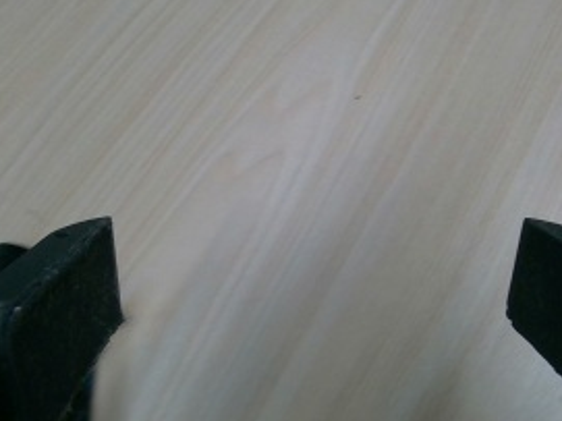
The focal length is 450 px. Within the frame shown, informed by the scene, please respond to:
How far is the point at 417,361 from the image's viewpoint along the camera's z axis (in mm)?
147

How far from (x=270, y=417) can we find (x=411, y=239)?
0.260ft

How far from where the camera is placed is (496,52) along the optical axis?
0.192 metres

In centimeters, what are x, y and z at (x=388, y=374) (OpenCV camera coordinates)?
(3.5, 5.3, 14.7)

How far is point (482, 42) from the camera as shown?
0.196 meters

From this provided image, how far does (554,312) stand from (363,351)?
0.078 m

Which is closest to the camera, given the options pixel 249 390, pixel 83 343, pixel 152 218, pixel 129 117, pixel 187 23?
pixel 83 343

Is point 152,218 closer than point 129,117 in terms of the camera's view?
Yes

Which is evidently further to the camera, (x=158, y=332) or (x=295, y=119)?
(x=295, y=119)

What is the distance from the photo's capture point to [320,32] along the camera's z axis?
0.222 metres

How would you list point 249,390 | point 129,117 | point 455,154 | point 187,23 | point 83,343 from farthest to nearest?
point 187,23, point 129,117, point 455,154, point 249,390, point 83,343

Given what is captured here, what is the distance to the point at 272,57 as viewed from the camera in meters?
0.222

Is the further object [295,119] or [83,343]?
[295,119]

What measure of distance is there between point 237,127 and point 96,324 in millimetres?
138

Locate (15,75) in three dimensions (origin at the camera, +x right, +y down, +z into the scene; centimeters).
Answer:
(-16.1, -8.2, 26.8)

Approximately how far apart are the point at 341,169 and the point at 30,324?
5.52 inches

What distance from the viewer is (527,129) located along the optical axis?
0.173 m

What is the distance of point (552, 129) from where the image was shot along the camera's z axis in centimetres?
17.1

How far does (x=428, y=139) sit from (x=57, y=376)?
0.512 feet

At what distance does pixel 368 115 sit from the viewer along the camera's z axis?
0.194 m

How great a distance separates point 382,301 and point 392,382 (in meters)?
0.027

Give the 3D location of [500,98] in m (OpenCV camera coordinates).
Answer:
(0.088, -0.045, 0.182)

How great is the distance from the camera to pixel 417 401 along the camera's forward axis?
14.2cm
